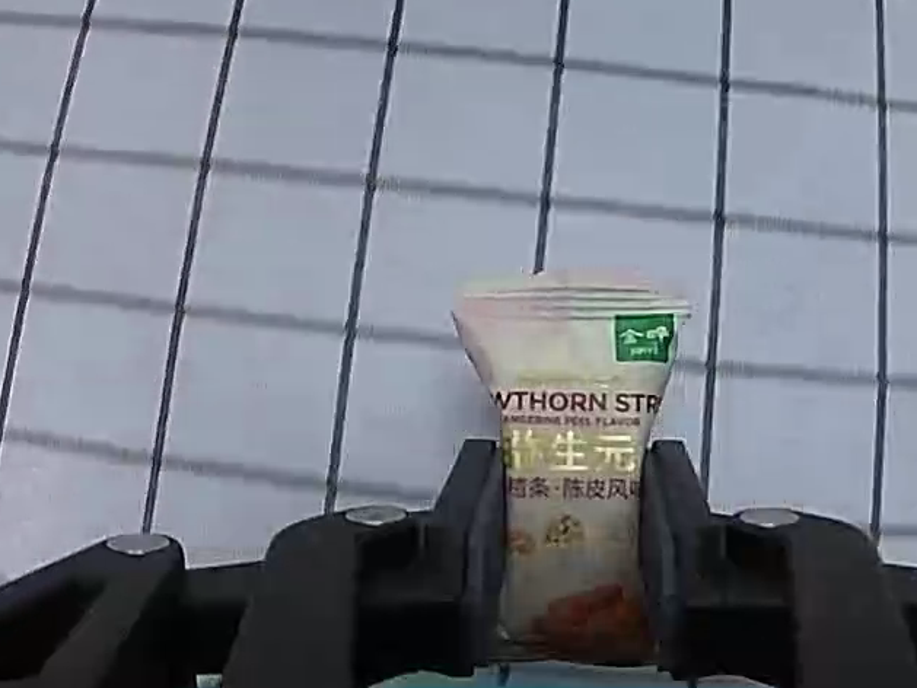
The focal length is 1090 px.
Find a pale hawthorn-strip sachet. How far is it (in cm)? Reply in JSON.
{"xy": [573, 427], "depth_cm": 15.3}
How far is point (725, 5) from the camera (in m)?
0.28
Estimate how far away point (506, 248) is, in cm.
25.1
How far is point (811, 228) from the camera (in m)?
0.26
